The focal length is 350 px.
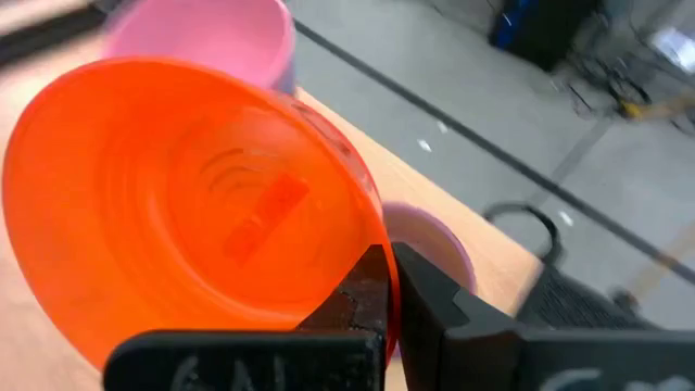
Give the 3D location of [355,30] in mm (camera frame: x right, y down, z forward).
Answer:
(41, -1042, 2172)

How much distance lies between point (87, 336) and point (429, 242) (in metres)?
0.226

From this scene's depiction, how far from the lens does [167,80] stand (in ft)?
0.366

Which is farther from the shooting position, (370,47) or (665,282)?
(370,47)

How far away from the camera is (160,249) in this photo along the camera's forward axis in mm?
152

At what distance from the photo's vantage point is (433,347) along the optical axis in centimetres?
6.2

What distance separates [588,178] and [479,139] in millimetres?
550

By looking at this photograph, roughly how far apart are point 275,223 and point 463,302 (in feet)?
0.322

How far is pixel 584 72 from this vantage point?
2.098m

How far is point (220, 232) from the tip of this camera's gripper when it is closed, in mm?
80

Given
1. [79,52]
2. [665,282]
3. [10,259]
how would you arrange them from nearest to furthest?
[10,259]
[79,52]
[665,282]

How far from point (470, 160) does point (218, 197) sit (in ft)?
5.492

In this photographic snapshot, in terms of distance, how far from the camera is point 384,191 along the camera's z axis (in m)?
0.361

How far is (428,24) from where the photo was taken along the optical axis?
228.2 centimetres

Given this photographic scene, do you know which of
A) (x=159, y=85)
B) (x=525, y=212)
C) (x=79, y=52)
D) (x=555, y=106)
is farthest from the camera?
(x=555, y=106)

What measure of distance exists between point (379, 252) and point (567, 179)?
1899mm

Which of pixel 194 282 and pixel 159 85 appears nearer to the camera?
pixel 159 85

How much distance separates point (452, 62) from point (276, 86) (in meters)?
2.078

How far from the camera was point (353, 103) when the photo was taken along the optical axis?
6.000ft

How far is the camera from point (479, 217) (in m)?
0.358

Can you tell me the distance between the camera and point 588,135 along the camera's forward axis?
1.859 m

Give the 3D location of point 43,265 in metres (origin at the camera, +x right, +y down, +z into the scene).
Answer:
(-0.114, 0.025, 0.130)

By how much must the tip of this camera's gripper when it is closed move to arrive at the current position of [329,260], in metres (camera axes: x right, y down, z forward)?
(-0.018, 0.006, 0.033)

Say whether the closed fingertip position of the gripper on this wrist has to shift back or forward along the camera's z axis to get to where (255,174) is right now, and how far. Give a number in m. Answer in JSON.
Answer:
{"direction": "forward", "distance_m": 0.036}

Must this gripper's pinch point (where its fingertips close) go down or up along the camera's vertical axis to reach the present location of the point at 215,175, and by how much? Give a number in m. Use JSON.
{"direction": "up", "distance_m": 0.028}

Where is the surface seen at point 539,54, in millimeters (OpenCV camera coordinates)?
(1121, -849, 2053)
